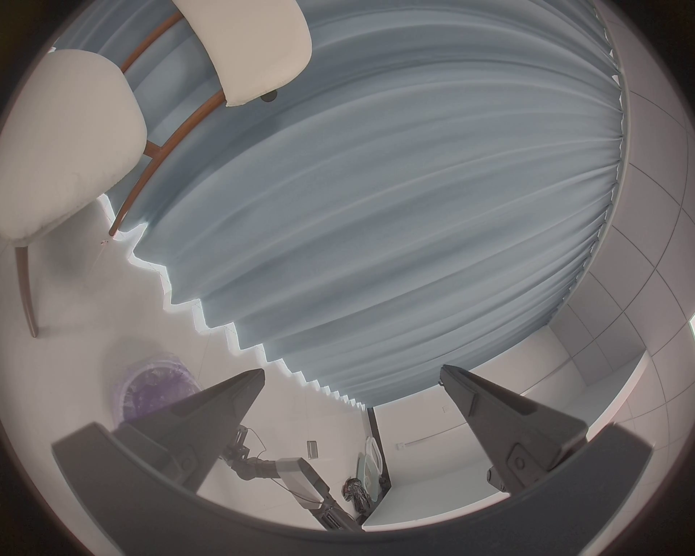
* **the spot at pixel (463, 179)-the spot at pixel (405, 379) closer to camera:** The spot at pixel (463, 179).
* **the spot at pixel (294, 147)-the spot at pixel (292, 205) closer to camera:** The spot at pixel (294, 147).
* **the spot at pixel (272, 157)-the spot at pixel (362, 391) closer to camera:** The spot at pixel (272, 157).
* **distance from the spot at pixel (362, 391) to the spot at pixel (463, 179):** 180.4 cm.
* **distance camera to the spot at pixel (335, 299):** 72.6 cm.
